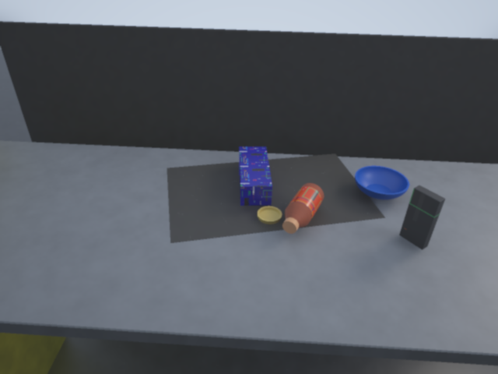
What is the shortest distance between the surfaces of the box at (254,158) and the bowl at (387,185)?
20.1 cm
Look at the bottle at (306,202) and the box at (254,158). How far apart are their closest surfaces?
4.9 cm
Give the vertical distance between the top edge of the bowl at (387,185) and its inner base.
3.4 cm
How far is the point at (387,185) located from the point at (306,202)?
26.7 cm
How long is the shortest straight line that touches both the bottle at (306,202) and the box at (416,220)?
17.1 cm
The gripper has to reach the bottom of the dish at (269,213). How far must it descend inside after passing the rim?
0.7 cm
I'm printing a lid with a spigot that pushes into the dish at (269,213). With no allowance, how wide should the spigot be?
4.7 cm
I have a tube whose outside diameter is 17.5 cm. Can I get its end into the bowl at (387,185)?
No
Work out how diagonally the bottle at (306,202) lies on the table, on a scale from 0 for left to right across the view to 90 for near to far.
63°
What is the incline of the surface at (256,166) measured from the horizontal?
0°
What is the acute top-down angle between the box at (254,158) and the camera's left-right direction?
88°
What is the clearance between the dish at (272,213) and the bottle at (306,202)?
1.3 cm
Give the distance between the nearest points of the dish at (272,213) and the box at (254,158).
1.5 cm
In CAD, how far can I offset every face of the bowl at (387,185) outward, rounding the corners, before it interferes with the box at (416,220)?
8.3 cm
